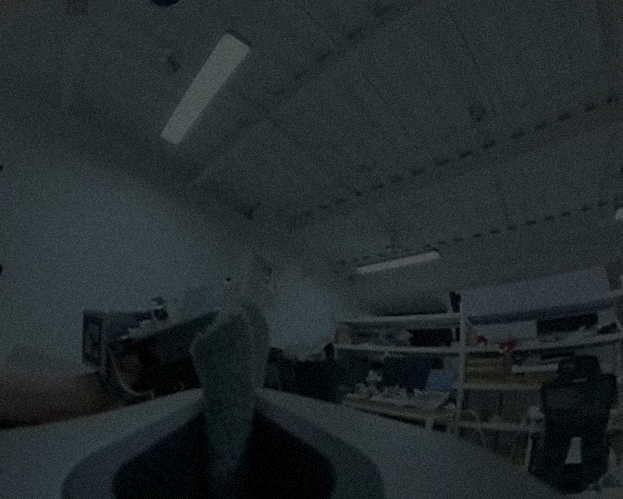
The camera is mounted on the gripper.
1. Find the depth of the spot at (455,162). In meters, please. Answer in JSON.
{"answer_m": 2.67}
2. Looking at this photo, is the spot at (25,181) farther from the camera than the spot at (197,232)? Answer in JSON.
{"answer": false}
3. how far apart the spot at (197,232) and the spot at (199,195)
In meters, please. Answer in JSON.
{"answer_m": 0.48}
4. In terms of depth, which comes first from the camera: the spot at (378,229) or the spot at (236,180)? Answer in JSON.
{"answer": "spot at (236,180)"}
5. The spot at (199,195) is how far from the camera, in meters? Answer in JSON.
{"answer_m": 2.98}
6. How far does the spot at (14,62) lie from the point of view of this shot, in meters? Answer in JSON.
{"answer_m": 1.18}
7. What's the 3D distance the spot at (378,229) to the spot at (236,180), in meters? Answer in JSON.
{"answer_m": 2.05}
